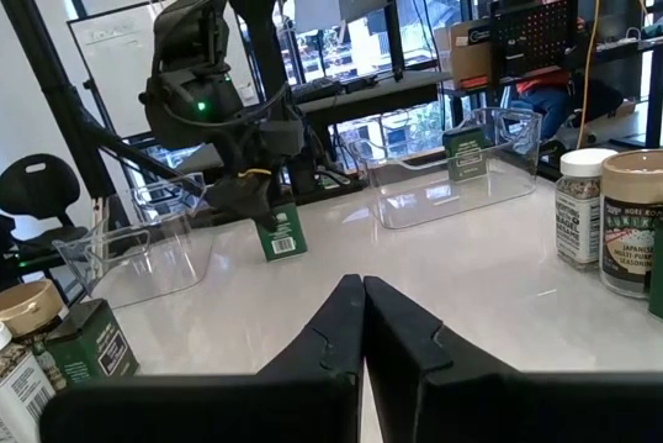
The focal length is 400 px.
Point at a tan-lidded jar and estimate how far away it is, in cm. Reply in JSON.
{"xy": [647, 174], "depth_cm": 28.5}
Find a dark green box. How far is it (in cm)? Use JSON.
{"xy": [89, 347], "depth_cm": 32.0}
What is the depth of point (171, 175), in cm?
73.6
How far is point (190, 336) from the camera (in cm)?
42.1
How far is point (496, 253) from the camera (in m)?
0.437
